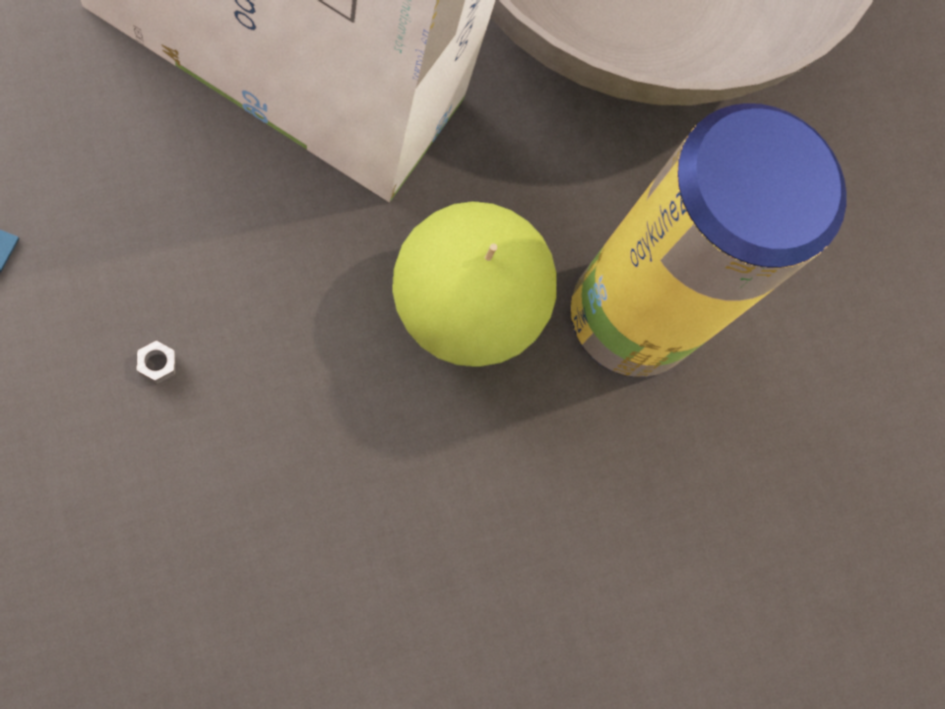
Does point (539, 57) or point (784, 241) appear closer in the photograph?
point (784, 241)

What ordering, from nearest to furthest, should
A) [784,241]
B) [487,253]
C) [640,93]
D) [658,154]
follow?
1. [784,241]
2. [487,253]
3. [640,93]
4. [658,154]

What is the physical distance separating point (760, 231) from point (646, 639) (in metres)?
0.17

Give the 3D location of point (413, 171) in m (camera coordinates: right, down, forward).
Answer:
(-0.024, -0.075, 0.448)

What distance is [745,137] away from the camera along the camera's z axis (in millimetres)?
322

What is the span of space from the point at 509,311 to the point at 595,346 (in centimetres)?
5.5

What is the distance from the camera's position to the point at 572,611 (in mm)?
409

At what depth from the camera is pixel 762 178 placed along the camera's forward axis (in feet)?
1.05

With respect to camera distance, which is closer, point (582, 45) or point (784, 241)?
point (784, 241)

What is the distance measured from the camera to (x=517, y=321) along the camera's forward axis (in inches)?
15.21

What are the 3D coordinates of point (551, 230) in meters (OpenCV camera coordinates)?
(0.033, -0.051, 0.451)

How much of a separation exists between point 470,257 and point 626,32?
0.530 feet

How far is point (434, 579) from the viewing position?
0.40 meters

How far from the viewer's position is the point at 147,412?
1.322ft

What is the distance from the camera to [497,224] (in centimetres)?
38.9

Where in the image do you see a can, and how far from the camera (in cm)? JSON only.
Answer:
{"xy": [709, 238], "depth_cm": 31.5}

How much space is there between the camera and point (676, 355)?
40.8 centimetres

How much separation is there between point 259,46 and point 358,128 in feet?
0.15
